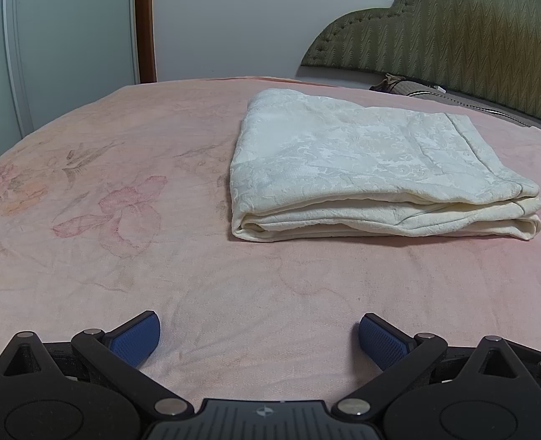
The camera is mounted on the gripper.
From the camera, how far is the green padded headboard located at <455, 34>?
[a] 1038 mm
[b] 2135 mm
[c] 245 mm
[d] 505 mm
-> a
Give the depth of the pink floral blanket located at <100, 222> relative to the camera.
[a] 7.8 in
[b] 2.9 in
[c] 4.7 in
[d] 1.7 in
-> a
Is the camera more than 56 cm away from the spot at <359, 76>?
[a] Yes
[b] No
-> a
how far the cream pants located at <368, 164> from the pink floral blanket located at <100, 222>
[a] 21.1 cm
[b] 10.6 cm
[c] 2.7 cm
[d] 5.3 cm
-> a
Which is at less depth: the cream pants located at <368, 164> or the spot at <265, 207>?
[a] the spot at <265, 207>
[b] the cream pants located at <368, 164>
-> a
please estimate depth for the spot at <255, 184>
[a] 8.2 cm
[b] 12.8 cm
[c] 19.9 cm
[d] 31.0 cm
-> c
